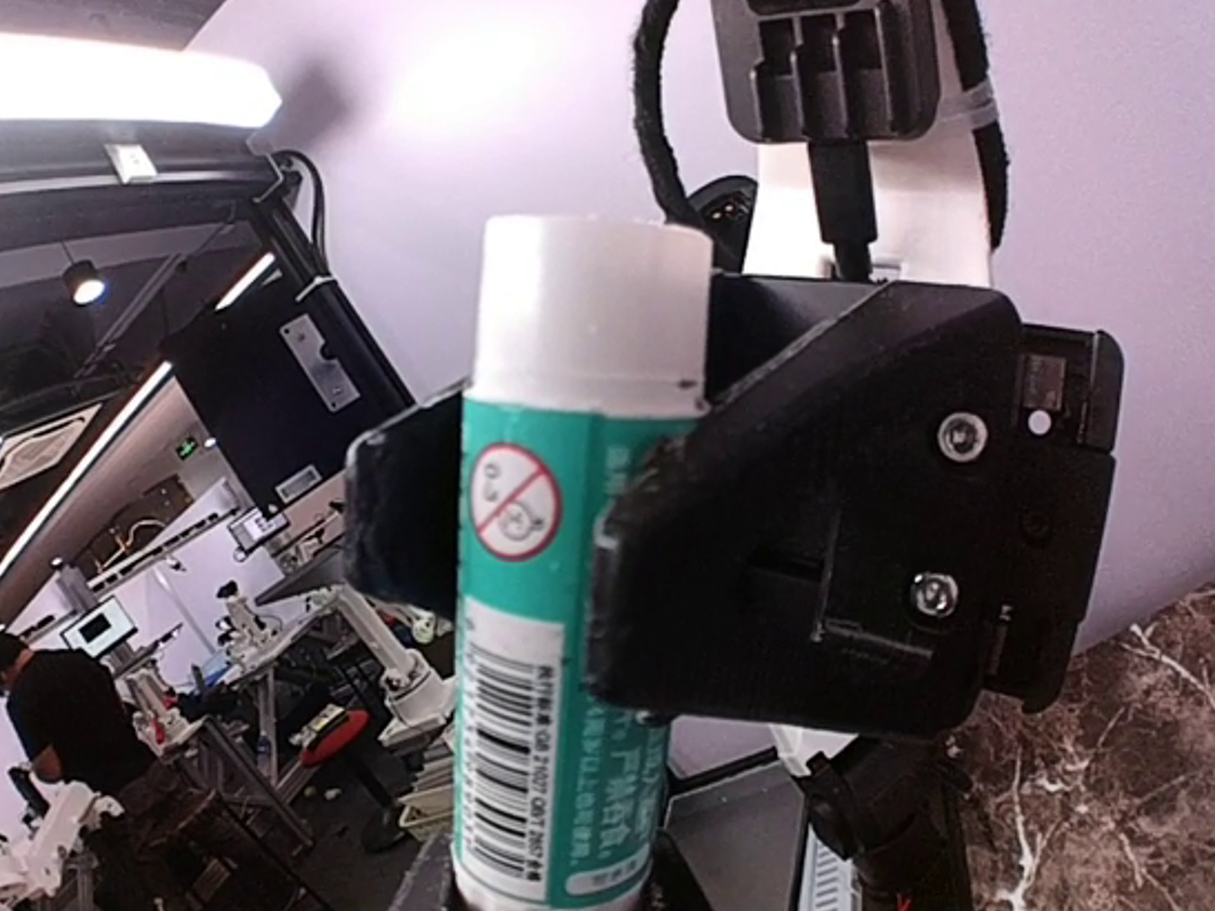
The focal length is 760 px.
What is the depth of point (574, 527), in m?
0.063
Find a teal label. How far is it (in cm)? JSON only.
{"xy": [558, 772], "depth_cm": 6.9}
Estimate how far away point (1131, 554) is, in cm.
52.0
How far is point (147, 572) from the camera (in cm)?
344.3
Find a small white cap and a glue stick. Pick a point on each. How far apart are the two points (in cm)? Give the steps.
Small white cap: pixel (594, 312), depth ≈ 6.2 cm
Glue stick: pixel (589, 372), depth ≈ 6.3 cm
Gap across the image ≈ 0.5 cm
Depth gap = 6.3 − 6.2 = 0.1 cm
Straight-line distance = √(gap across the image² + depth gap²) = √(0.5² + 0.1²) = 0.5 cm
